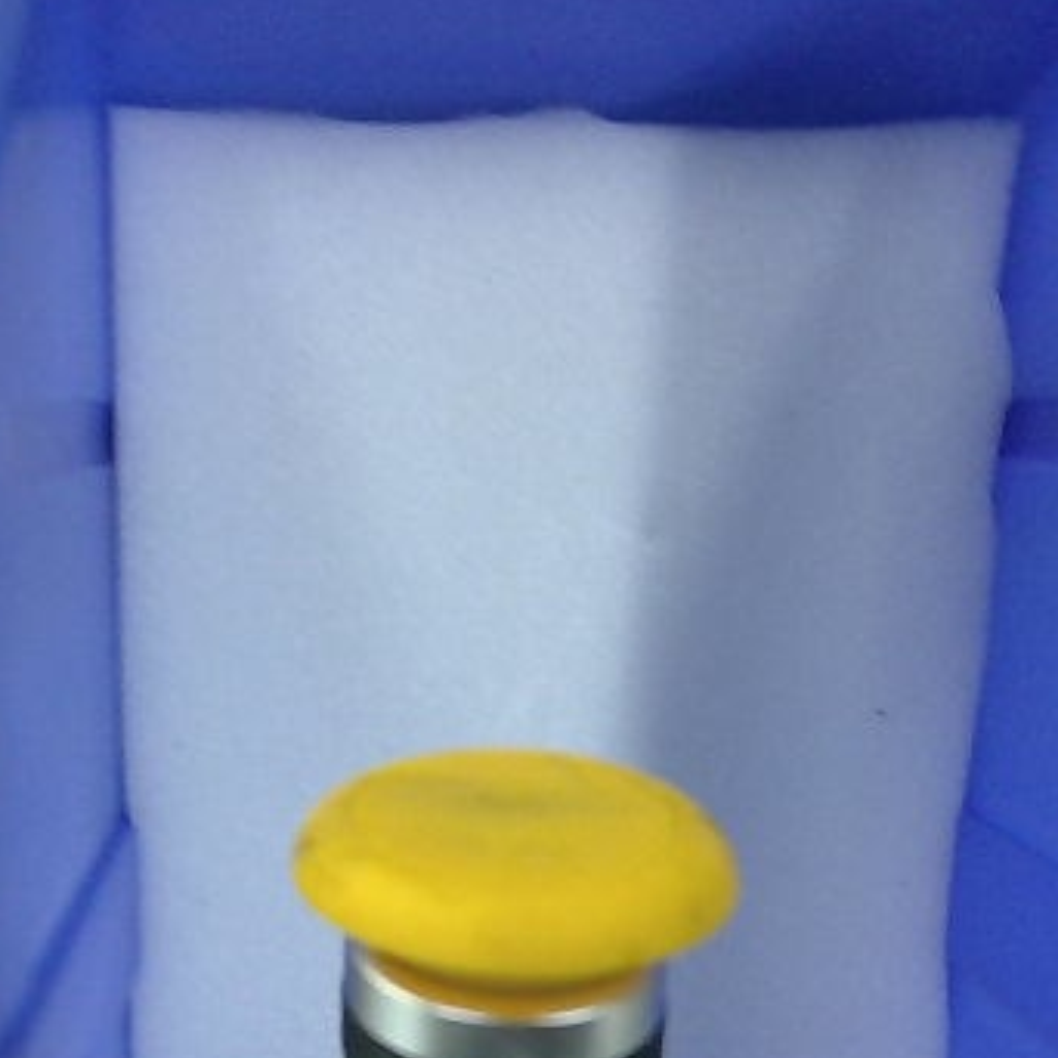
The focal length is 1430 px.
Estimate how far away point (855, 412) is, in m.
0.300
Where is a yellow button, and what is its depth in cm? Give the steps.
Location: (502, 870)
Opposite edges: (295, 870), (734, 870)
Size in the image = 734 − 295 = 439 px
Physical size ≈ 4.2 cm
Depth = focal length × physical size ÷ size in the image = 1430 × 4.2 ÷ 439 = 13.7 cm
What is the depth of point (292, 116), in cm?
28.4
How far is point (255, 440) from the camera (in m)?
0.295
